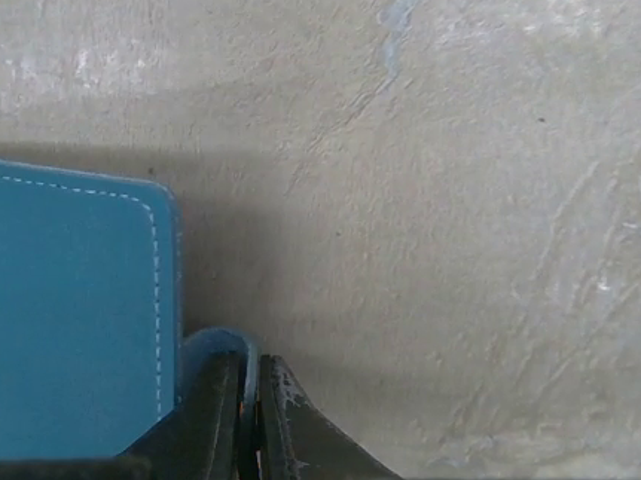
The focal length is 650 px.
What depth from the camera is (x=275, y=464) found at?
83 mm

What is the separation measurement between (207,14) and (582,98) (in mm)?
79

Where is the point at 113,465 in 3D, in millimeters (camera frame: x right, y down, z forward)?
(-11, 12, 32)

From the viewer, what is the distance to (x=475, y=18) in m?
0.134

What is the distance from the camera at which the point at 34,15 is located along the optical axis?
0.137 m

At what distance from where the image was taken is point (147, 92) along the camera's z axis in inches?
5.52

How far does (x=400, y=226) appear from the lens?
146 mm

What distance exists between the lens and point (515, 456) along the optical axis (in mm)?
159

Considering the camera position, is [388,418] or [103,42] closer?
[103,42]

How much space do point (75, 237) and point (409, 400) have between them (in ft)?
0.284

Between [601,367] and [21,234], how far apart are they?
0.134 meters

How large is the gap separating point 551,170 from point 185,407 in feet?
0.297

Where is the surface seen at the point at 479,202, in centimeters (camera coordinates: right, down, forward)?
(3.4, -0.8, 14.4)

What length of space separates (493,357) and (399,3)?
81 millimetres

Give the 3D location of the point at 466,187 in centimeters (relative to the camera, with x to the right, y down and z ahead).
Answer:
(3.1, -1.1, 14.3)

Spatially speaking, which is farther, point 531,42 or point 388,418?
point 388,418

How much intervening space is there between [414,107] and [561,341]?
63 millimetres

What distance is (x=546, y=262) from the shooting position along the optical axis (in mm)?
147

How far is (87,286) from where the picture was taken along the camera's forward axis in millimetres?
132

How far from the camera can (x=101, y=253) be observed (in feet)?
0.425
